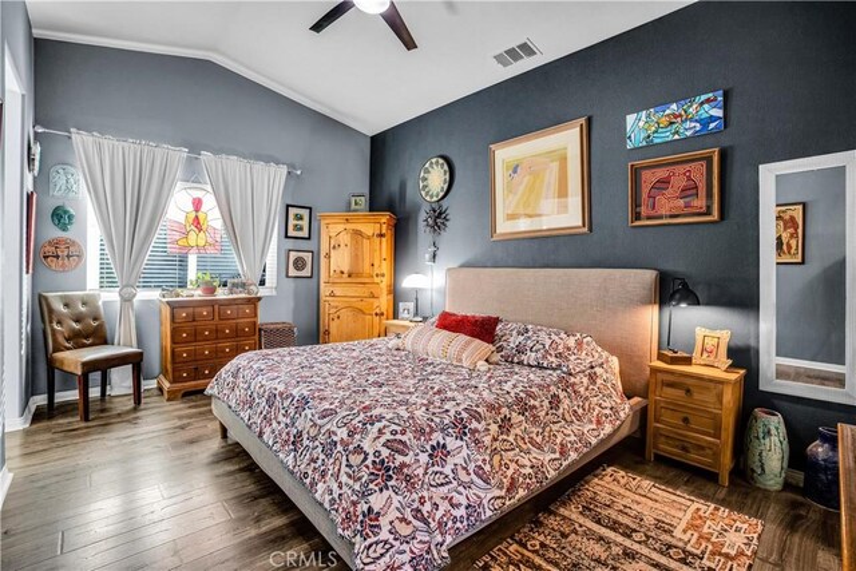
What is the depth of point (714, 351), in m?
2.67
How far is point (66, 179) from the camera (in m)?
3.75
